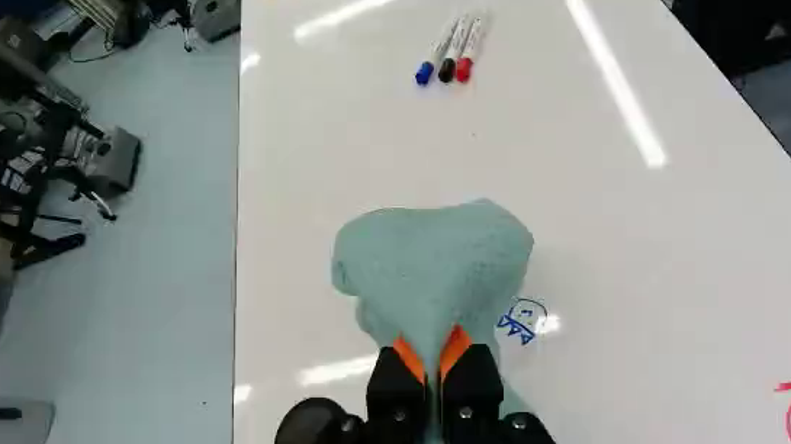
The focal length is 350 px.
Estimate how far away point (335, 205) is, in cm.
44.2
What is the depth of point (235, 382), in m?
0.394
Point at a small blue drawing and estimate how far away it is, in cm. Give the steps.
Position in the image: (524, 318)
Opposite edges: (513, 333), (534, 300)
Span in pixels = √((534 - 513)² + (333 - 300)²) = 39 px
True span ≈ 3.7 cm
Depth = focal length × true span / span in pixels = 350 × 3.7 / 39 = 33.2 cm
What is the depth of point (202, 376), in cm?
135.1
